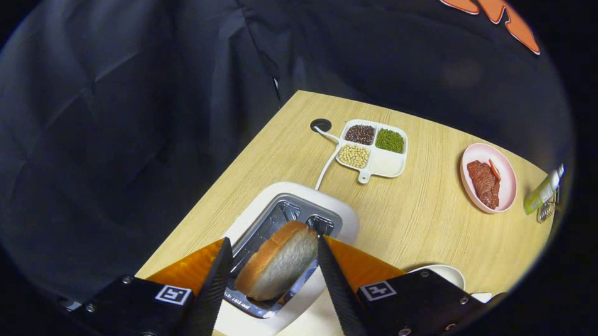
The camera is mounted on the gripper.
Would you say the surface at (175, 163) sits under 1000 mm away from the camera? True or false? true
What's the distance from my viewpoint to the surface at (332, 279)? 104 mm
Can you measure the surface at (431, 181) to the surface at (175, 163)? 907 mm
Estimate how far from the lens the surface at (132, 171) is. 615 mm
